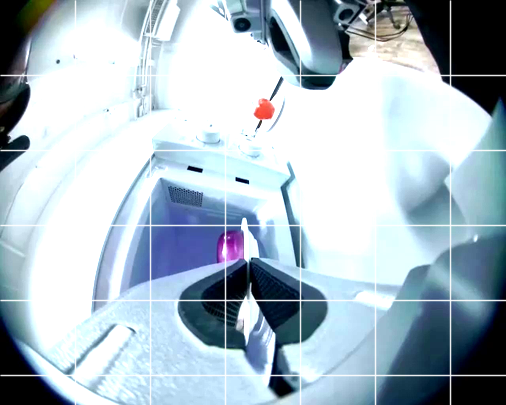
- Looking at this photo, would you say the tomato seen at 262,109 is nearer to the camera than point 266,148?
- no
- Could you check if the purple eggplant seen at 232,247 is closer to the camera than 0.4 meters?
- yes
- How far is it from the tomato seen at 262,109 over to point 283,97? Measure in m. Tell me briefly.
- About 0.084 meters, straight-line.
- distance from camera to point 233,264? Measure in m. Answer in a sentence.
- It's 0.100 meters away.
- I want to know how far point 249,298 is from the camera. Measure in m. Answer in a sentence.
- I'd estimate 0.098 meters.
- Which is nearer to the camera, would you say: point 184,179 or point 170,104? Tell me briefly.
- Should be point 184,179.
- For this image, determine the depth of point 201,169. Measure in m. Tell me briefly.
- Estimated at 0.183 meters.
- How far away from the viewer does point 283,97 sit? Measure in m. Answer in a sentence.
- It's 0.316 meters away.
